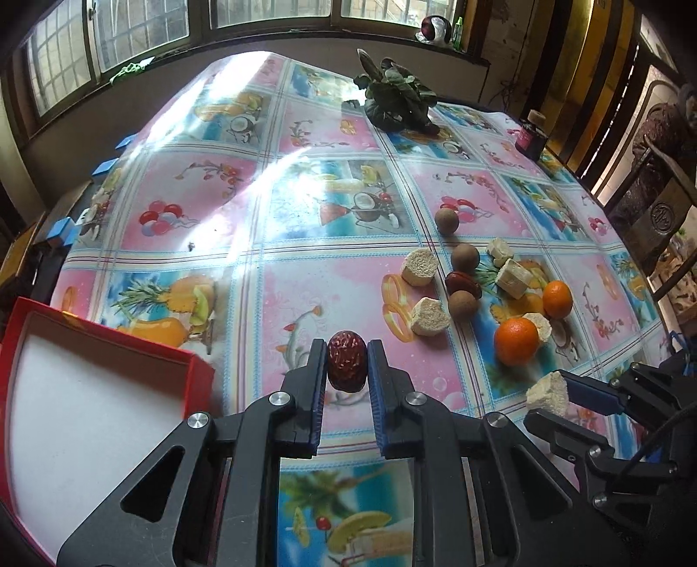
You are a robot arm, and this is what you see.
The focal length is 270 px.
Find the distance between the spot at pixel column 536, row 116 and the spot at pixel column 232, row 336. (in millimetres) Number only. 561
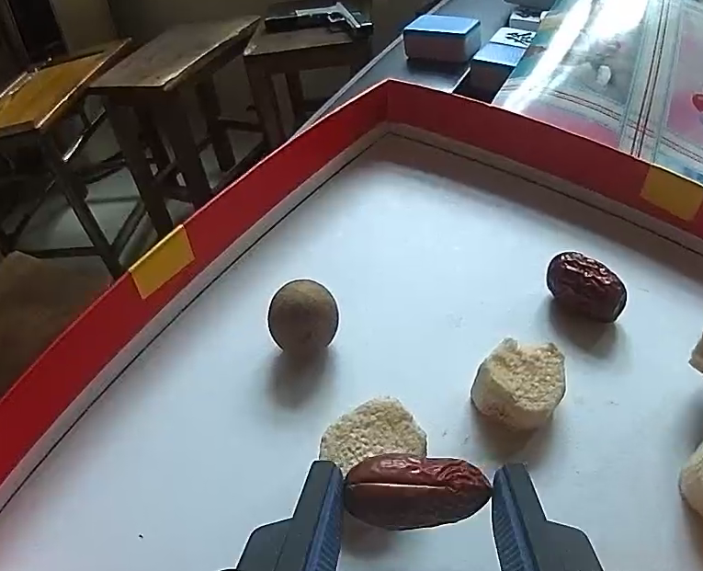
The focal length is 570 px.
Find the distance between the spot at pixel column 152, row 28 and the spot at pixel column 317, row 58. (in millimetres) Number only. 912
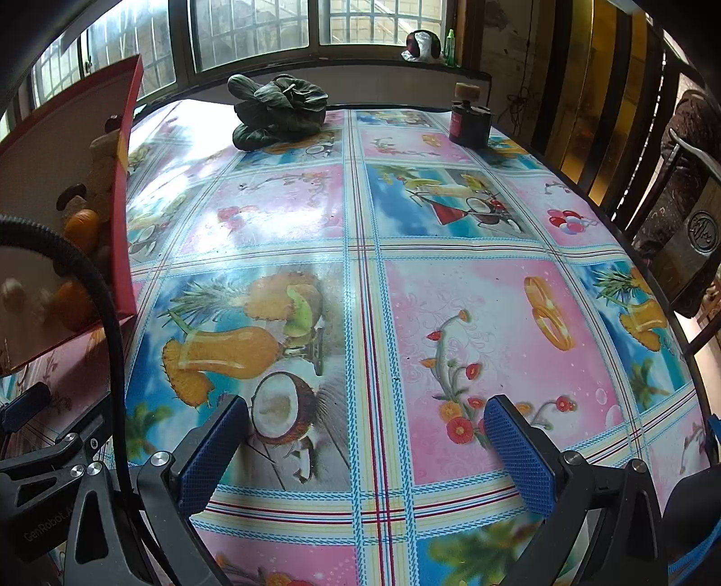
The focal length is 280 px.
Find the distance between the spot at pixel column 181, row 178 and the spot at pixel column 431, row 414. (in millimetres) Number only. 372
